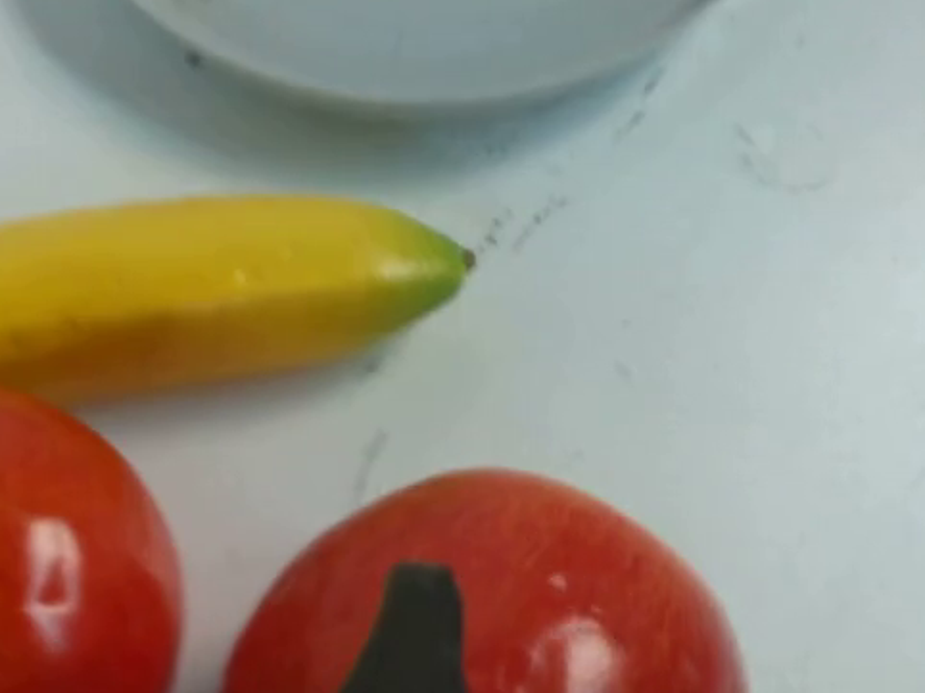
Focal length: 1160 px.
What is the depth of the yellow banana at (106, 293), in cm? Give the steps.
True size ~ 3.7 cm
Edge pixels: (94, 210), (121, 396)
Size in the image = sqrt((121 - 94)**2 + (396 - 210)**2) = 188 px
Depth = focal length * true size / size in the image = 1160 * 3.7 / 188 = 22.8 cm
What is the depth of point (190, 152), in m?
0.28
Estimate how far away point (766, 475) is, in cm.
24.1
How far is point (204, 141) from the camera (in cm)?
27.7
